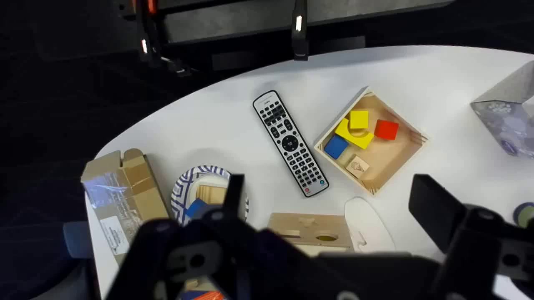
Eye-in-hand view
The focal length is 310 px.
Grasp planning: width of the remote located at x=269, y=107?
5 cm
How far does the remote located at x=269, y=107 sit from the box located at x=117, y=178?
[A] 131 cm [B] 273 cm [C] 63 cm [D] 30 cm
D
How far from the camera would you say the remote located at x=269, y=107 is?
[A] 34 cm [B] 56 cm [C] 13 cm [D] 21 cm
B
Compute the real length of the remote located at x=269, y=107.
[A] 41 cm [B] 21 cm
B
